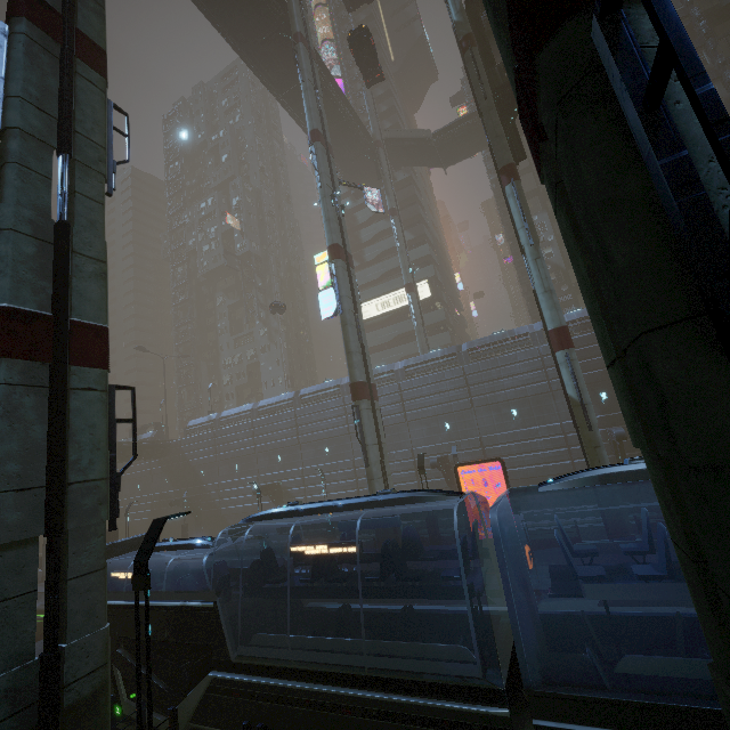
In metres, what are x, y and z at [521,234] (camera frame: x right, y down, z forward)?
(7.79, -6.49, 18.14)

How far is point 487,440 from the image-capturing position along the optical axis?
96.4ft

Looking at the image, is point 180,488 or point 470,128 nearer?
point 470,128

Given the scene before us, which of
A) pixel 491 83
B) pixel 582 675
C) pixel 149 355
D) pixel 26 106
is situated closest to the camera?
pixel 582 675

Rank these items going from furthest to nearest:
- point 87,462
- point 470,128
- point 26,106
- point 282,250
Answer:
point 282,250, point 470,128, point 26,106, point 87,462

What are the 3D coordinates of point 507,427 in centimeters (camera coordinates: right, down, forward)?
(1131, 495, 2906)

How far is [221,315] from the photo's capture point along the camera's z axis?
66438 millimetres

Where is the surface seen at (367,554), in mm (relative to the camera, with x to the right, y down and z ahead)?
(75, 4975, 9562)

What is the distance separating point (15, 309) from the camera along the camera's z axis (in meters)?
7.46

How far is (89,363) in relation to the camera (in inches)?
332

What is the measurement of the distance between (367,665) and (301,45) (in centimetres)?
3590

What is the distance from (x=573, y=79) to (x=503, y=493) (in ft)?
98.1

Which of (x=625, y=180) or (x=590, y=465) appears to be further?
(x=590, y=465)

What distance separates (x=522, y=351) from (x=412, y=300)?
1239cm

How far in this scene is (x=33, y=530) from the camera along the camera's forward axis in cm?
685

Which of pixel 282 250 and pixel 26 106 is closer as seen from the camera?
pixel 26 106

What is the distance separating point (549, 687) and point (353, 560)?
476cm

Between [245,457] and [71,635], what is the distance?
1383 inches

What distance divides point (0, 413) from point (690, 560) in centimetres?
1041

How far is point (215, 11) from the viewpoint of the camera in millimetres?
28516

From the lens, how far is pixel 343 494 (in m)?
34.5

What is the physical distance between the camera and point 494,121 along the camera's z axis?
64.0 feet

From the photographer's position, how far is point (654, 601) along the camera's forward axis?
7152 millimetres
